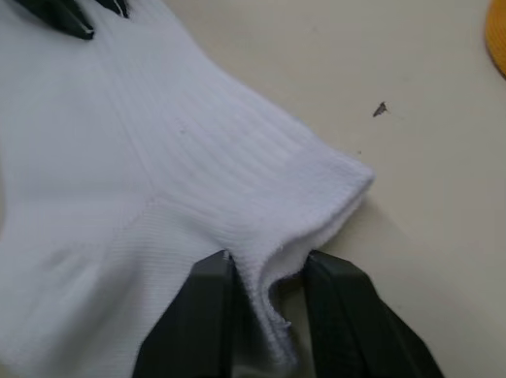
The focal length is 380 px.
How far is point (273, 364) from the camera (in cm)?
8.3
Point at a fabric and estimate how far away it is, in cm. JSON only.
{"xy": [147, 164], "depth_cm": 11.4}
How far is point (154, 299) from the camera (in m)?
0.093
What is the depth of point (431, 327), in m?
0.091
